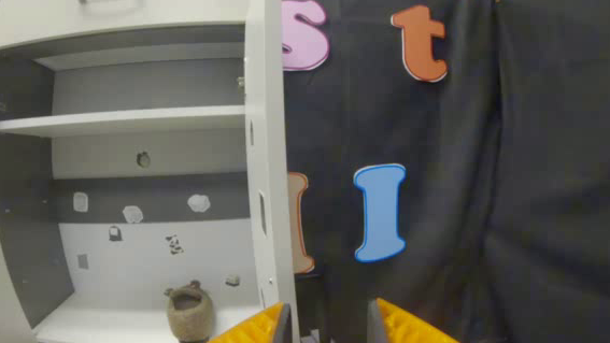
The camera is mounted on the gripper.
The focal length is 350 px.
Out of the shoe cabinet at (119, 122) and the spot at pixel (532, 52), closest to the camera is the shoe cabinet at (119, 122).
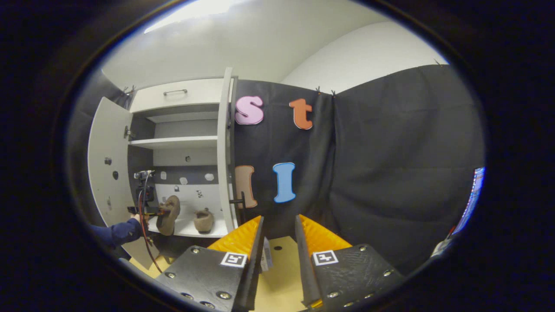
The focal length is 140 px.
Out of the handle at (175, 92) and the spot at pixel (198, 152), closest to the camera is the handle at (175, 92).
